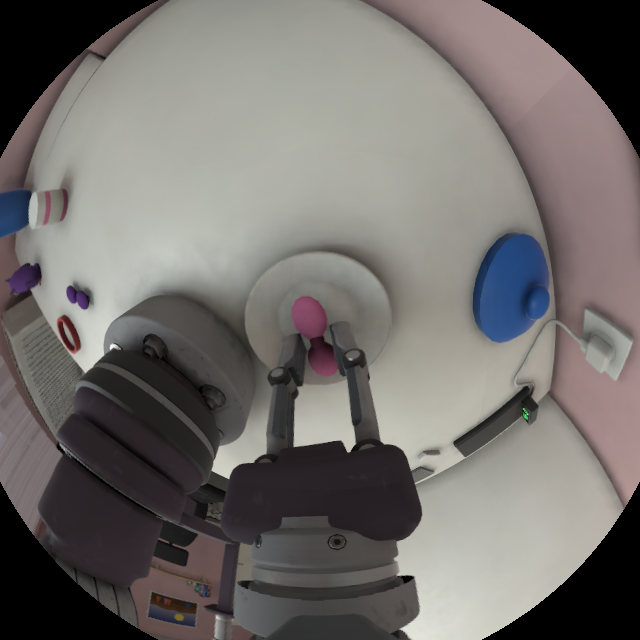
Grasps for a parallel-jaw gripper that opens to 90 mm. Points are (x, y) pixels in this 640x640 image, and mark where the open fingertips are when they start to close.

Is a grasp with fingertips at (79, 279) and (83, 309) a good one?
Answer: Yes

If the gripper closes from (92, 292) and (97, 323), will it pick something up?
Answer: No

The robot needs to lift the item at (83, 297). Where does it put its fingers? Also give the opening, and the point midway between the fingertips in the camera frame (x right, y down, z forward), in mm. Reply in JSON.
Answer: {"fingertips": [[82, 271], [88, 320]], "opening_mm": 70, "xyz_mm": [-295, -29, 153]}

